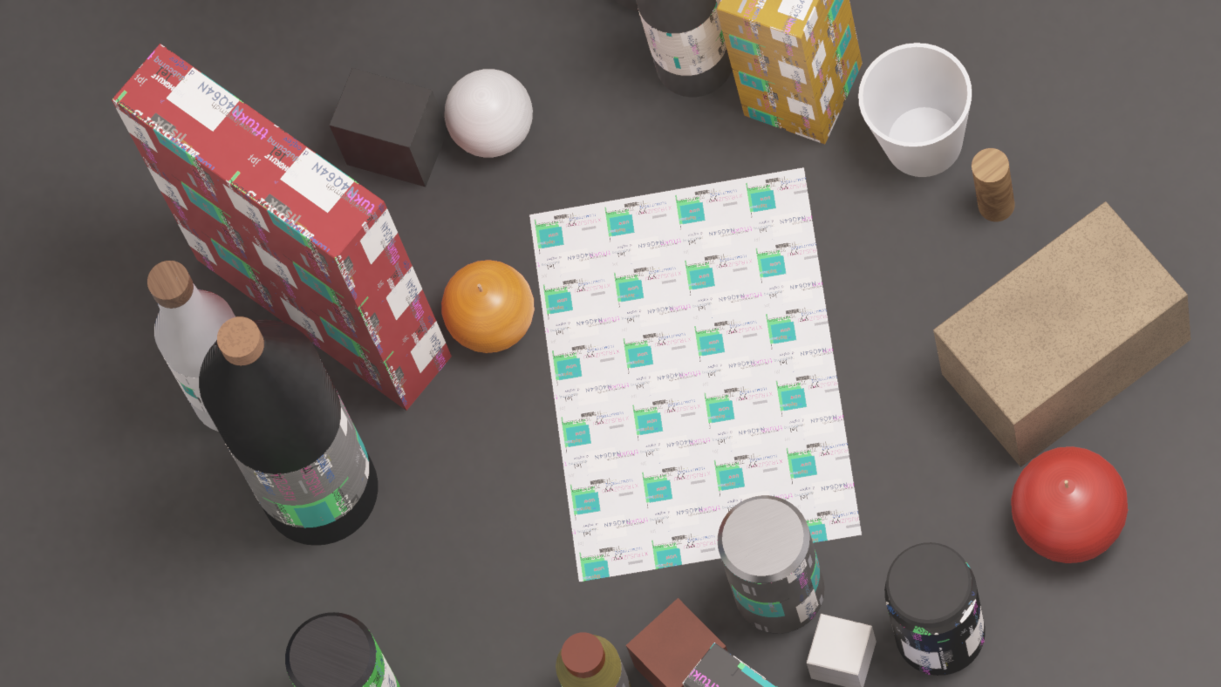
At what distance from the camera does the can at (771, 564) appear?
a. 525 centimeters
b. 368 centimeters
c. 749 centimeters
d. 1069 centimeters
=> b
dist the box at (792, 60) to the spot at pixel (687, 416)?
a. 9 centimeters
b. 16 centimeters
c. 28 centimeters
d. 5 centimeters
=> c
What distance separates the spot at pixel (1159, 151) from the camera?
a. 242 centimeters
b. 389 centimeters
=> b
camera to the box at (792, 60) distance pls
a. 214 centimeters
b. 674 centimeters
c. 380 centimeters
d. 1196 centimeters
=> c
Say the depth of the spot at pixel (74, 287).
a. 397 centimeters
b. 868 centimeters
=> a
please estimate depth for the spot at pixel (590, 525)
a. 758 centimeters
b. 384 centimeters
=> b
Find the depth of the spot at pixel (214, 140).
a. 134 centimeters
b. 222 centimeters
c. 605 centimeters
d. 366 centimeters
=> d
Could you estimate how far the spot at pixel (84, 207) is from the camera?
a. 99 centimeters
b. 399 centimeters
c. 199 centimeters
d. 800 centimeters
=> b
